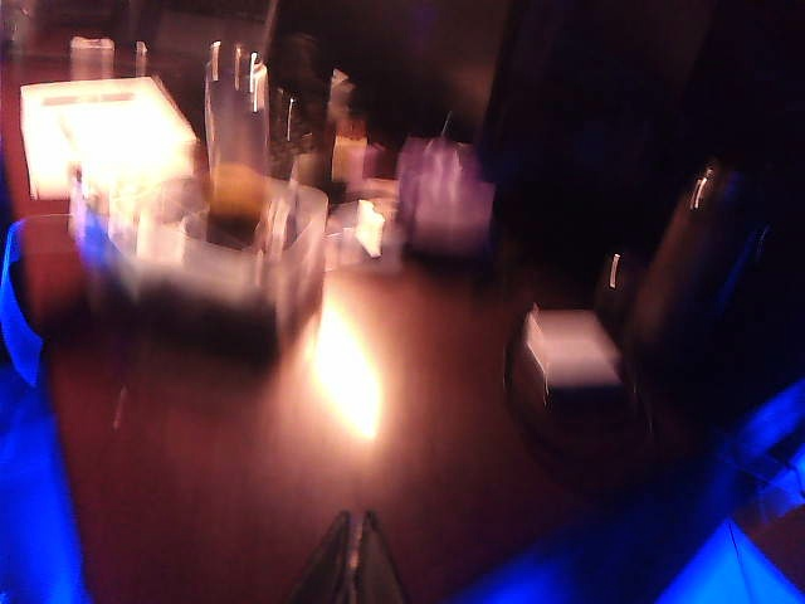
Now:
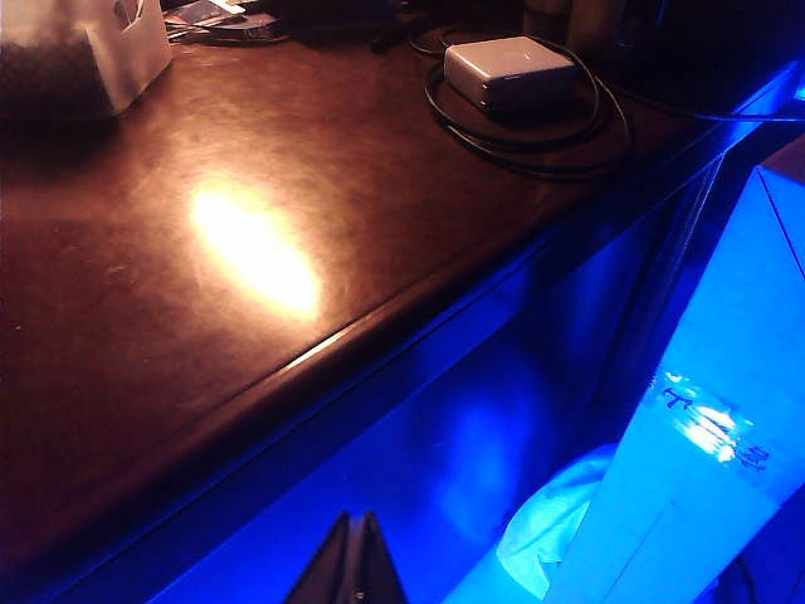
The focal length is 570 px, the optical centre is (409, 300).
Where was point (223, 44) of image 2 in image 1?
[363, 257]
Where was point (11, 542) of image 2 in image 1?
out of view
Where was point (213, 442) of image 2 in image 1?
out of view
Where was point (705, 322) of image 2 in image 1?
out of view
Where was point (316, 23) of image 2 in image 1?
[436, 249]
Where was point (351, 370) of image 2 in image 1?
out of view
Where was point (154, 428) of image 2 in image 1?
out of view
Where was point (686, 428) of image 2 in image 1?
out of view
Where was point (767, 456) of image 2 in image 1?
out of view
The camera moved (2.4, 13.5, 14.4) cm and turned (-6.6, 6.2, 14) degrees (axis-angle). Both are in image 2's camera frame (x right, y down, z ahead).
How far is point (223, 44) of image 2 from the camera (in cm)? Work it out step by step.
In image 1: (363, 257)
Lens distortion: small
With the camera's turn undone = (363, 257) rotated by (6.6, -6.2, -14) degrees = (282, 210)
Disparity in y = 210 − 44 = 166 px
Pixels from centre = 210 − 300 = -90 px
Depth = (focal length × move down − pixels from centre × move ahead) ÷ disparity = (570 × 13.5 − (-90) × 14.4) ÷ 166 = (7695 − (-1296)) ÷ 166 = 8991 ÷ 166 = 54.2 cm
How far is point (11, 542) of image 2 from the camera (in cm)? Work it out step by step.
In image 1: out of view, so can't triangulate
Estimated depth ≈ 18.2 cm
